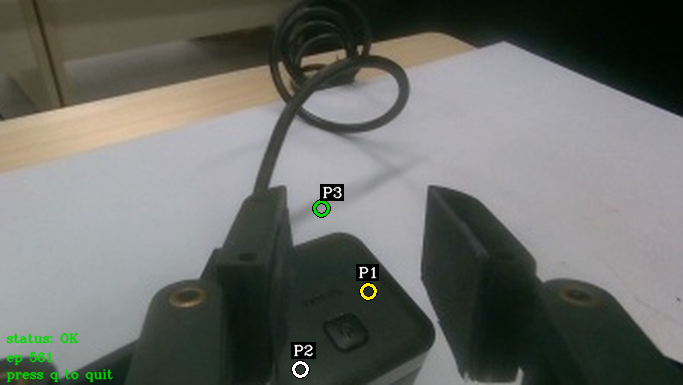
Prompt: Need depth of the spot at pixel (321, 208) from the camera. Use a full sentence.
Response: The spot at pixel (321, 208) lies at roughly 27.7 centimetres from the camera.

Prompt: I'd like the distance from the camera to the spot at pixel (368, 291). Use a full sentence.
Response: The distance from the camera to the spot at pixel (368, 291) is 16.1 centimetres.

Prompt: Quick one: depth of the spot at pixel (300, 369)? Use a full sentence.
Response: Relative to the camera, the spot at pixel (300, 369) sits at a depth of 13.4 centimetres.

